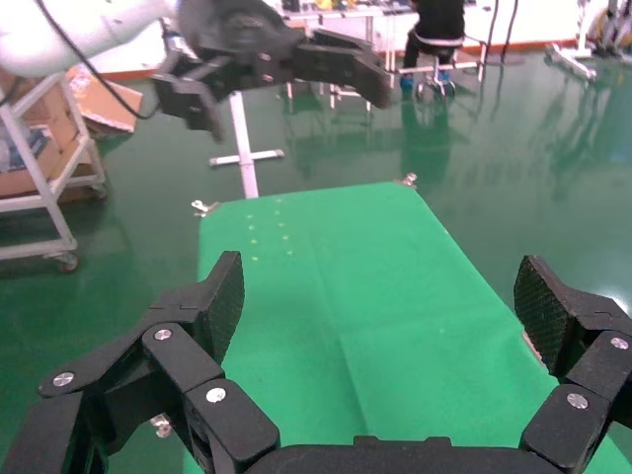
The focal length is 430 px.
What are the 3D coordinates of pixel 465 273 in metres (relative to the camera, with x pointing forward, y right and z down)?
(0.907, 0.325, 0.078)

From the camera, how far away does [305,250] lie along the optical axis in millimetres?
1041

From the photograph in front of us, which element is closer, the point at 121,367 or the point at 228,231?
the point at 121,367

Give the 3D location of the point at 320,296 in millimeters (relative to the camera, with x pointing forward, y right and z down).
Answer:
(903, 12, 125)

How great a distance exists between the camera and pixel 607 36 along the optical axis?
13.506ft

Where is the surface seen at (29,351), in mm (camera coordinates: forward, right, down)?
(1660, -1043, 418)

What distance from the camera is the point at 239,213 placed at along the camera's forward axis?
47.65 inches

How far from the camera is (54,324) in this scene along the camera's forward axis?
5.776 ft

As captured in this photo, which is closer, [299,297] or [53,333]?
[299,297]

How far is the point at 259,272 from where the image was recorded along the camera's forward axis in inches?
39.23

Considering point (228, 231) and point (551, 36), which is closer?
point (228, 231)

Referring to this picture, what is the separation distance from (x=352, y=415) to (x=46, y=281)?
1800 mm

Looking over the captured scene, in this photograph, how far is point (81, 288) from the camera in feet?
6.279

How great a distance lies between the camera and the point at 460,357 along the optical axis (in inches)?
28.76

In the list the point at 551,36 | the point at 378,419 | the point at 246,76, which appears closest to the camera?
the point at 246,76

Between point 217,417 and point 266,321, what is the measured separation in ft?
2.638

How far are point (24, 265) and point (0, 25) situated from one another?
1.899 metres

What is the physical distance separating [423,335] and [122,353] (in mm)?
743

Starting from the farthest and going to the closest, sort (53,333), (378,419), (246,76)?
(53,333)
(378,419)
(246,76)

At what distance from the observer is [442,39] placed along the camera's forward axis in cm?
349.1

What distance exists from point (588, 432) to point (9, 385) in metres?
1.885

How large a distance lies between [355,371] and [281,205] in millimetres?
596

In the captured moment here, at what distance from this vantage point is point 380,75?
0.936ft
